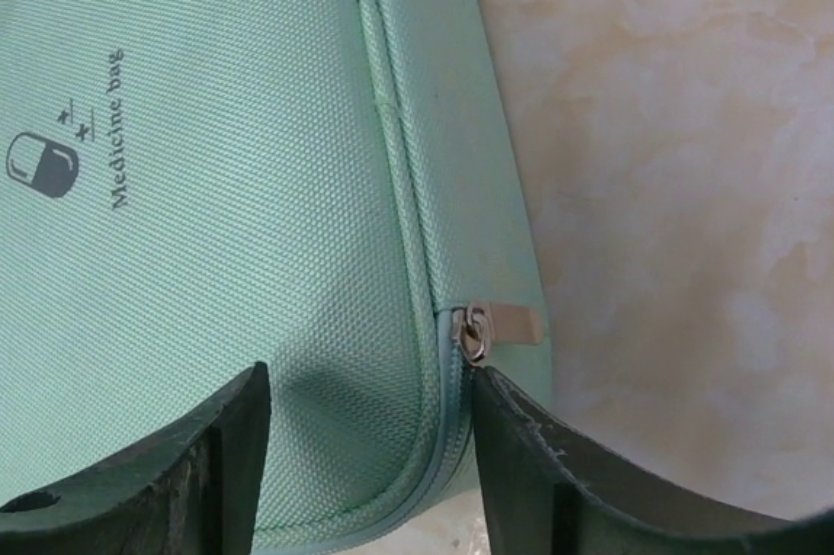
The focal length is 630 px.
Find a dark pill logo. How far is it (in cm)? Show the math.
Pixel: (41, 160)
Edges: (31, 186), (54, 141)
Size in pixels = sqrt((54 - 31)^2 + (186 - 141)^2) = 51 px
Actual size ≈ 1.7 cm
Depth = focal length * actual size / size in pixels = 630 * 1.7 / 51 = 21.0 cm
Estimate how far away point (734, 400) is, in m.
0.195
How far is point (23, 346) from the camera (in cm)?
20.0
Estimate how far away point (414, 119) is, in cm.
16.0
